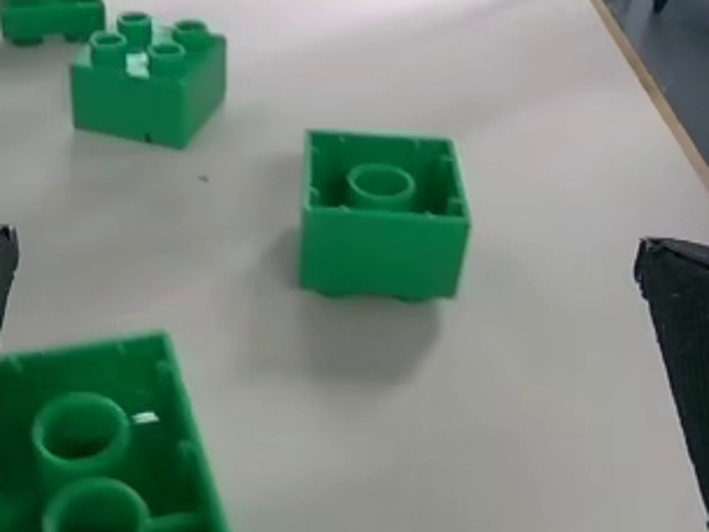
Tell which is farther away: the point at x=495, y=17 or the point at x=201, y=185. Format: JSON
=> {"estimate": "point at x=495, y=17"}
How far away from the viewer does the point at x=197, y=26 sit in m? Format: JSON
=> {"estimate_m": 0.238}
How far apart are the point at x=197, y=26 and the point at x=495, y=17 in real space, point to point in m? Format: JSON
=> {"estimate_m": 0.112}
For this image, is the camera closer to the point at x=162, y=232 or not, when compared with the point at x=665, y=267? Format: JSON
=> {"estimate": false}
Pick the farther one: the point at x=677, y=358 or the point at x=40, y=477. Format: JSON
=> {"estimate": "point at x=40, y=477"}
